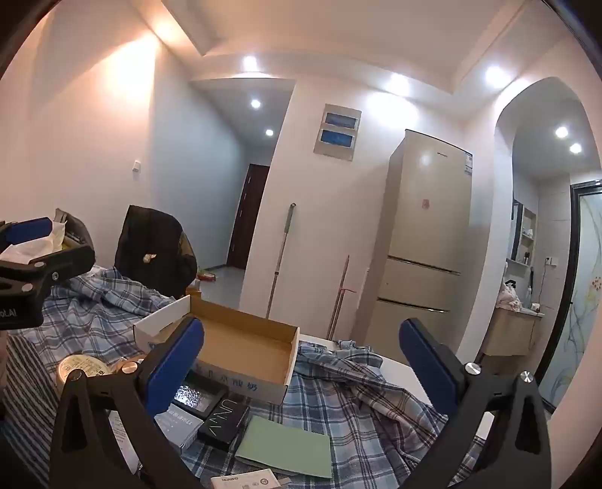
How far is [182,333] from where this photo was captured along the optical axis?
0.09 m

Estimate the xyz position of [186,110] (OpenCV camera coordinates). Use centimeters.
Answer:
(-130.8, -162.4, 207.6)

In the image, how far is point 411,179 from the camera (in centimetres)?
121.4

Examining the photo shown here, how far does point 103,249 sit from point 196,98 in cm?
200.6

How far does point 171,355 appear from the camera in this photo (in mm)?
73

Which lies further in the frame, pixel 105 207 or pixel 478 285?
pixel 105 207

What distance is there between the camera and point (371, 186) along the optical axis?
1.72 meters

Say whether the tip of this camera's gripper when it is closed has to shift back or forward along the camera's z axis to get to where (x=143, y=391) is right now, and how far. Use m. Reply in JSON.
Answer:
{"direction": "back", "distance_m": 0.077}

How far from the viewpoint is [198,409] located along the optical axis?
0.19m

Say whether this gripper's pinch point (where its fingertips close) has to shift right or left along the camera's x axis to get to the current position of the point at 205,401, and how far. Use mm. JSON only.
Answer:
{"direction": "left", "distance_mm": 110}

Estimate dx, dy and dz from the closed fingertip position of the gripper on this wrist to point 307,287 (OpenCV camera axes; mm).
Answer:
(57, 241, 1647)

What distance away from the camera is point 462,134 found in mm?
1610

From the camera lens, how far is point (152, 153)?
1824mm

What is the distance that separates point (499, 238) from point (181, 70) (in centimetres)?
330.5

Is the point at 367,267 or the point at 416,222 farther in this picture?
the point at 367,267

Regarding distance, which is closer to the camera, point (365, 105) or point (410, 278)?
point (410, 278)

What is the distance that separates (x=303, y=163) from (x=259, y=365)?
1688mm

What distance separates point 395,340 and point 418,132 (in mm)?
1317

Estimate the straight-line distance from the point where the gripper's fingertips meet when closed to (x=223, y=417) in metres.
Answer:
0.17

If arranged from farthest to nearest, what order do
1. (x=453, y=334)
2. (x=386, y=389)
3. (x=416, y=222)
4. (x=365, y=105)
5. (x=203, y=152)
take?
(x=203, y=152)
(x=365, y=105)
(x=453, y=334)
(x=416, y=222)
(x=386, y=389)

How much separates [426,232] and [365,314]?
66.1cm

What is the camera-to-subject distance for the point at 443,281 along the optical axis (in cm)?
120.9

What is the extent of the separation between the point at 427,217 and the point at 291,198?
1033 mm

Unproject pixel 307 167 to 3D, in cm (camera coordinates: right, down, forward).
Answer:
(5.7, -67.1, 177.1)

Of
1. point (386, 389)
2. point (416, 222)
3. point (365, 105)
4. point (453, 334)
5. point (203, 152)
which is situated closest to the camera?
point (386, 389)

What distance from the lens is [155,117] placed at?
5.427 feet

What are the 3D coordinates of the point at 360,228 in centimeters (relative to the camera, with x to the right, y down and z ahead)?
(46.2, -17.8, 173.4)
